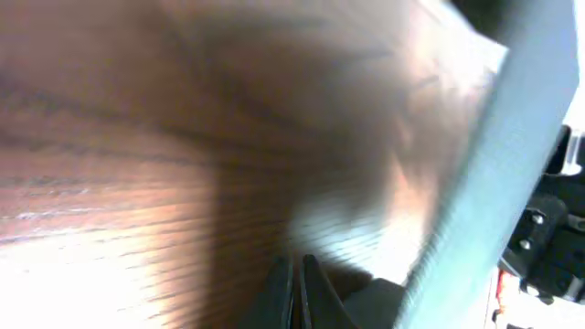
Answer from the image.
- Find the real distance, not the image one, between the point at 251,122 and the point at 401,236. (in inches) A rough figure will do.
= 10
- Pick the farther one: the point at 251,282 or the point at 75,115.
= point at 251,282
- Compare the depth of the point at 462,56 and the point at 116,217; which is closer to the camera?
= point at 116,217
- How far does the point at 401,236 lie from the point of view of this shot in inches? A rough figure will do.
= 13
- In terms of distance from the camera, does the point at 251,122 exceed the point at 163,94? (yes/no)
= yes
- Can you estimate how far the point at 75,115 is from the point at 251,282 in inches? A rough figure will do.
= 5
